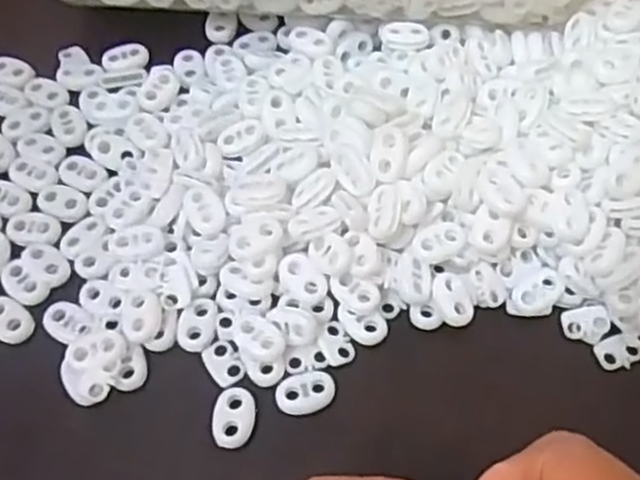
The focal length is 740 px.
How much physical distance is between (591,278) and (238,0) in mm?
204

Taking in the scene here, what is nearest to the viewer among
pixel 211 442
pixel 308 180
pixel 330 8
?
pixel 211 442

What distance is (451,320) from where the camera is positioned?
29.3cm

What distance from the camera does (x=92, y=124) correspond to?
0.348 metres

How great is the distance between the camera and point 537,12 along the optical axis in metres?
0.333

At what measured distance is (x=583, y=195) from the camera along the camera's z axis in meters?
0.292

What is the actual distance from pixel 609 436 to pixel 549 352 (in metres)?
0.038

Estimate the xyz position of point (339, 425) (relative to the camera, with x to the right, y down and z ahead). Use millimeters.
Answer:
(7, 70, 277)

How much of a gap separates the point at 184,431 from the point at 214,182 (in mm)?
105

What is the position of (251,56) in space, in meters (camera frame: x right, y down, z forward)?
(-0.033, -0.089, 0.364)

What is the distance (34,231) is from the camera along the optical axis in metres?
0.322

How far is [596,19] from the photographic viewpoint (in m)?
0.333

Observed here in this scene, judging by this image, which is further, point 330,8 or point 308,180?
point 330,8

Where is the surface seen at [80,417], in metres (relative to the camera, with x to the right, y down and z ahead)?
(-0.090, 0.067, 0.284)

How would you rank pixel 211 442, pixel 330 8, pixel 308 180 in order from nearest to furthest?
1. pixel 211 442
2. pixel 308 180
3. pixel 330 8

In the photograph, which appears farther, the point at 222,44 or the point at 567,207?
the point at 222,44

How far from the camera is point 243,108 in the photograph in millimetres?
335

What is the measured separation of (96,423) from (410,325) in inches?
4.98

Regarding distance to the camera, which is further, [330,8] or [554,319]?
[330,8]

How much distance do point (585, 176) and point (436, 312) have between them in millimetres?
82

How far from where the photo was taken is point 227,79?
1.159 ft

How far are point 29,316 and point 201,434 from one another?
0.288 ft

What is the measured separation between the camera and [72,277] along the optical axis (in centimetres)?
31.2
